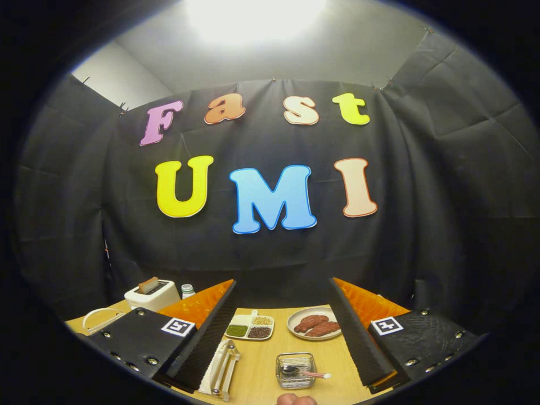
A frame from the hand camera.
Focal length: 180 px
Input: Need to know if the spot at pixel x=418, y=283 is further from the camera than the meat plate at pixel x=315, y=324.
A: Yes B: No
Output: A: Yes
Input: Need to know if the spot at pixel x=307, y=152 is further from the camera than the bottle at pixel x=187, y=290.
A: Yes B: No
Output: A: Yes
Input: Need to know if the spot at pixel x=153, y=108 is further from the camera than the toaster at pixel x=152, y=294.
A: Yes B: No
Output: A: Yes
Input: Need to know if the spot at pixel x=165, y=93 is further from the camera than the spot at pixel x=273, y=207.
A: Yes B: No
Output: A: Yes
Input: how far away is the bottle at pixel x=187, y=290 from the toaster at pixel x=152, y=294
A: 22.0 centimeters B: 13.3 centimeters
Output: B: 13.3 centimeters
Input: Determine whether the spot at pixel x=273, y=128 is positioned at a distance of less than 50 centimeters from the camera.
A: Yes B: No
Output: B: No
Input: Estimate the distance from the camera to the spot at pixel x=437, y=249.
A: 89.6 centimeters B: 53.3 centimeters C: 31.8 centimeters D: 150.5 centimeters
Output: B: 53.3 centimeters
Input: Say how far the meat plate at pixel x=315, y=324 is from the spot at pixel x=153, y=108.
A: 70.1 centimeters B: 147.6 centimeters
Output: B: 147.6 centimeters
